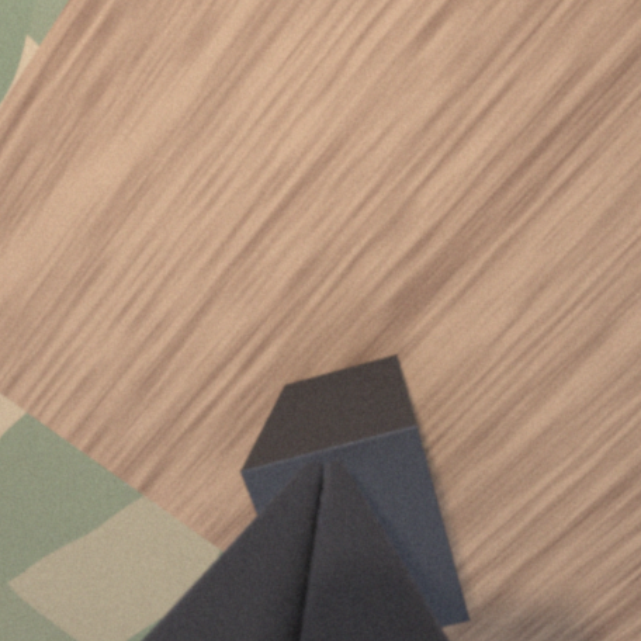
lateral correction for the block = right
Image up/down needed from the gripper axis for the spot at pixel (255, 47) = up
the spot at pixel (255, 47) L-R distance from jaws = left by 0.031 m
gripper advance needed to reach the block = 0.008 m
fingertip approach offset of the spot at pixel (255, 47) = 0.098 m
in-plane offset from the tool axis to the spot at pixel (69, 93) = left by 0.107 m, up by 0.117 m
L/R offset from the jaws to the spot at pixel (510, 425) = right by 0.085 m
